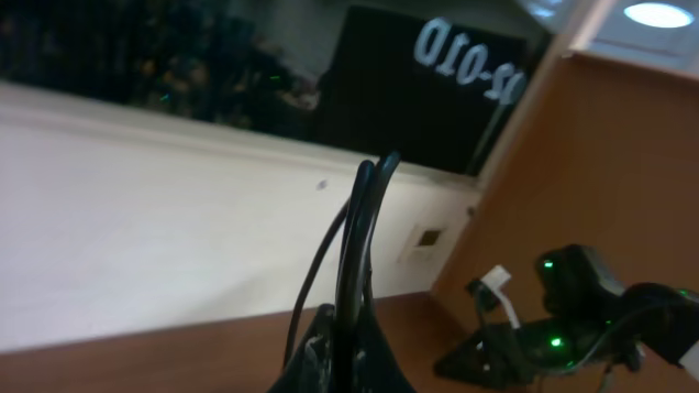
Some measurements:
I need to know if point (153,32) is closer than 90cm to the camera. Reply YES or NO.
YES.
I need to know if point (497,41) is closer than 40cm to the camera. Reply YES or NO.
NO.
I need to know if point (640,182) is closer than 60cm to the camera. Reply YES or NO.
NO.
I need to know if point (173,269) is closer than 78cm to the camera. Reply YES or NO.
YES.
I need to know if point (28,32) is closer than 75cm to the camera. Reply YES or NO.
YES.
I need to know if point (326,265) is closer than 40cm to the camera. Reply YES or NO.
NO.
